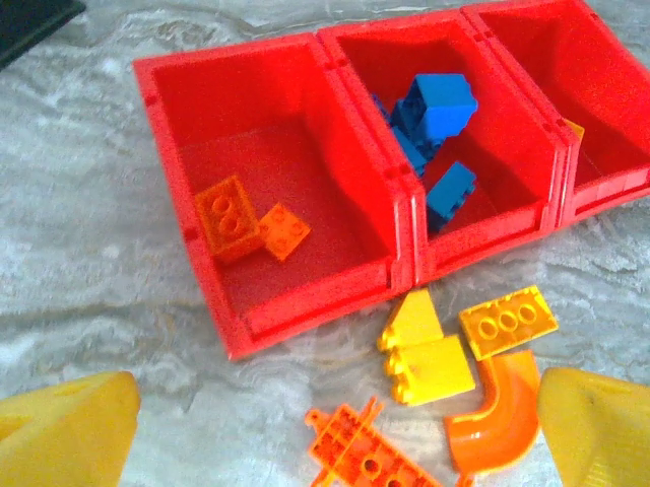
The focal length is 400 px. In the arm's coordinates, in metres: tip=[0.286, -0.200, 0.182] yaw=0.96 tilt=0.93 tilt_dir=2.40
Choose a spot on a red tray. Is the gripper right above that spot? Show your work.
Red tray: at (305, 317)
Going straight down, the gripper lands at: (291, 427)
Offset right in the picture ≈ 0.003 m
Offset up in the picture ≈ 0.057 m
Picture right, in the arm's axes = (cos(yaw), sin(yaw)) = (cos(0.96), sin(0.96)) = (0.574, 0.819)
Picture up, in the arm's axes = (-sin(yaw), cos(yaw)) = (-0.819, 0.574)
Move = offset right × picture right + offset up × picture up = 0.003 × (0.574, 0.819) + 0.057 × (-0.819, 0.574) = (-0.045, 0.035) m
New position = tip + move = (0.286, -0.200) + (-0.045, 0.035) = (0.241, -0.165) m
Length of the move = √((-0.045)² + 0.035²) = 0.057 m
Lined up (within 0.02 m)? 0.057 ≥ 0.02, so no
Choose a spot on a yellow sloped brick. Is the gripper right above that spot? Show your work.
Yellow sloped brick: at (413, 320)
Going straight down, the gripper lands at: (291, 427)
Offset right in the picture ≈ 0.070 m
Offset up in the picture ≈ 0.059 m
Picture right, in the arm's axes = (cos(yaw), sin(yaw)) = (cos(0.96), sin(0.96)) = (0.574, 0.819)
Picture up, in the arm's axes = (-sin(yaw), cos(yaw)) = (-0.819, 0.574)
Move = offset right × picture right + offset up × picture up = 0.070 × (0.574, 0.819) + 0.059 × (-0.819, 0.574) = (-0.008, 0.091) m
New position = tip + move = (0.286, -0.200) + (-0.008, 0.091) = (0.278, -0.109) m
Length of the move = √((-0.008)² + 0.091²) = 0.091 m
Lined up (within 0.02 m)? 0.091 ≥ 0.02, so no
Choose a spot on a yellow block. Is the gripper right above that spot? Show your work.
Yellow block: at (433, 370)
Going straight down, the gripper lands at: (291, 427)
Offset right in the picture ≈ 0.078 m
Offset up in the picture ≈ 0.029 m
Picture right, in the arm's axes = (cos(yaw), sin(yaw)) = (cos(0.96), sin(0.96)) = (0.574, 0.819)
Picture up, in the arm's axes = (-sin(yaw), cos(yaw)) = (-0.819, 0.574)
Move = offset right × picture right + offset up × picture up = 0.078 × (0.574, 0.819) + 0.029 × (-0.819, 0.574) = (0.021, 0.081) m
New position = tip + move = (0.286, -0.200) + (0.021, 0.081) = (0.307, -0.119) m
Length of the move = √(0.021² + 0.081²) = 0.084 m
Lined up (within 0.02 m)? 0.084 ≥ 0.02, so no
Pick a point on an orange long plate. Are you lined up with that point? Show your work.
Orange long plate: at (371, 457)
Going straight down, the gripper lands at: (291, 427)
Offset right in the picture ≈ 0.042 m
Offset up in the picture ≈ -0.016 m
Picture right, in the arm's axes = (cos(yaw), sin(yaw)) = (cos(0.96), sin(0.96)) = (0.574, 0.819)
Picture up, in the arm's axes = (-sin(yaw), cos(yaw)) = (-0.819, 0.574)
Move = offset right × picture right + offset up × picture up = 0.042 × (0.574, 0.819) + (-0.016) × (-0.819, 0.574) = (0.037, 0.025) m
New position = tip + move = (0.286, -0.200) + (0.037, 0.025) = (0.323, -0.175) m
Length of the move = √(0.037² + 0.025²) = 0.045 m
Lined up (within 0.02 m)? 0.045 ≥ 0.02, so no
